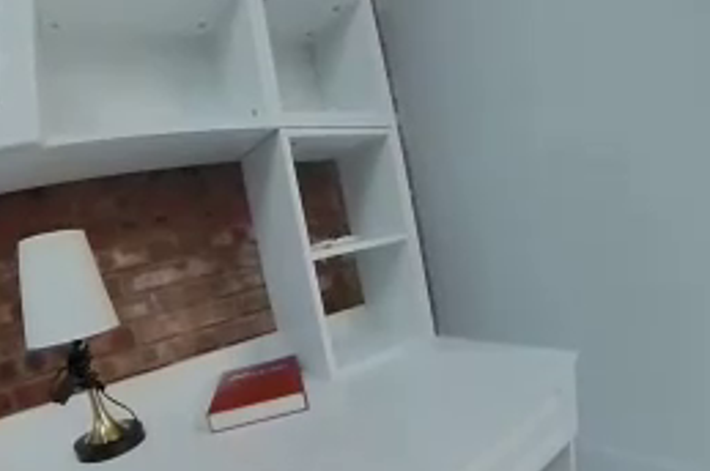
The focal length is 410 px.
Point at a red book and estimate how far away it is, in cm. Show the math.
Pixel: (259, 392)
Edges: (210, 405), (303, 381)
Apparent size = sqrt((303 - 210)^2 + (405 - 381)^2) = 96 px
Actual size ≈ 17.5 cm
Distance from the camera = focal length * actual size / apparent size = 410 * 17.5 / 96 = 74.7 cm
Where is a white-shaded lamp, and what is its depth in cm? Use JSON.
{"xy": [69, 310], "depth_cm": 57.0}
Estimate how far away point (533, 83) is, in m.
0.92
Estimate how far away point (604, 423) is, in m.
0.97
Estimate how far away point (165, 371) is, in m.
0.84
